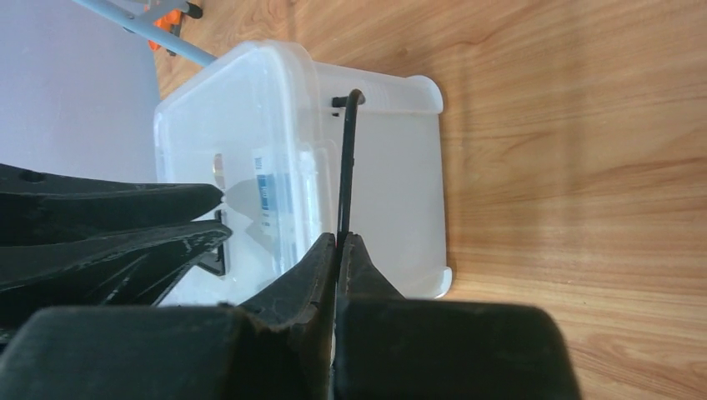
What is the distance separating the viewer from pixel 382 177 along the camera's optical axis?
19.6 centimetres

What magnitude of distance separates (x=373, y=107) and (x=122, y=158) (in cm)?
81.0

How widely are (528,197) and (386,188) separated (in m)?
0.08

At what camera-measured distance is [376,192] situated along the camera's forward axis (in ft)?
0.63

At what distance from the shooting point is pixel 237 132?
0.19 meters

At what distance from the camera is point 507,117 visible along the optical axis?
20.6cm

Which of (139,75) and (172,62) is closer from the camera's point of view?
(172,62)

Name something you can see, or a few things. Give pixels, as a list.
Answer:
- thin black wire clip (346, 166)

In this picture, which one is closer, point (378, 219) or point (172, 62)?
point (378, 219)

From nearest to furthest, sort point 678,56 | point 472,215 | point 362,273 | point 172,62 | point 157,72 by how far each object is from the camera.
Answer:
1. point 362,273
2. point 678,56
3. point 472,215
4. point 172,62
5. point 157,72

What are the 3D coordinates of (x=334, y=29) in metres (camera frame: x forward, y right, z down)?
(0.311, -0.013, -0.147)

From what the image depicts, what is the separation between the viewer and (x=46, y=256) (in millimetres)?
141

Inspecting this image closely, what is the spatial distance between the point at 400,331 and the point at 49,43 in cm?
98.0

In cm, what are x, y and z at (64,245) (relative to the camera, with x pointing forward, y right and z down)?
(14.6, -11.8, 2.0)

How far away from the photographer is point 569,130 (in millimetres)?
182

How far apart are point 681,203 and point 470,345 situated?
181 mm

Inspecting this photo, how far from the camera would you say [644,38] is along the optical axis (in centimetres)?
15.5

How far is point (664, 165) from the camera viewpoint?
6.12 inches
